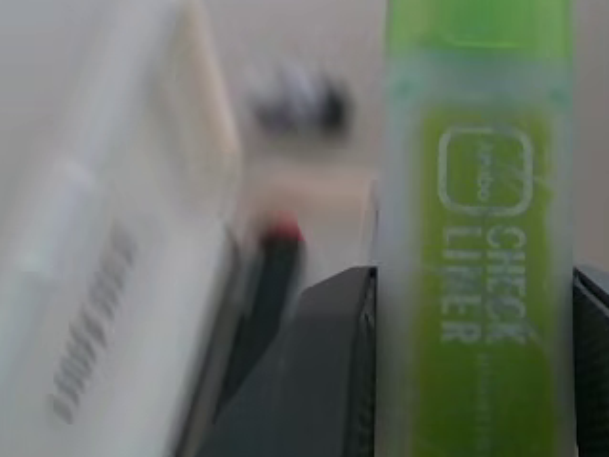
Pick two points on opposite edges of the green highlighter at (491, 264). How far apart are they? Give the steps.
Physical size: about 2.2 cm
Endpoints: (380, 264), (569, 264)
Apparent size = 569 - 380 = 189 px
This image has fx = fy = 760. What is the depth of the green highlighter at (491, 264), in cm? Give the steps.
Depth = focal length * physical size / apparent size = 760 * 2.2 / 189 = 8.8 cm
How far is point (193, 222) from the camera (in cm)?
26.7
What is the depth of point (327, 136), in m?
0.298
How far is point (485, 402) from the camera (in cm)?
8.3
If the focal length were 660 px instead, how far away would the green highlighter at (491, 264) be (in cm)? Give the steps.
Depth = focal length * physical size / apparent size = 660 * 2.2 / 189 = 7.7 cm
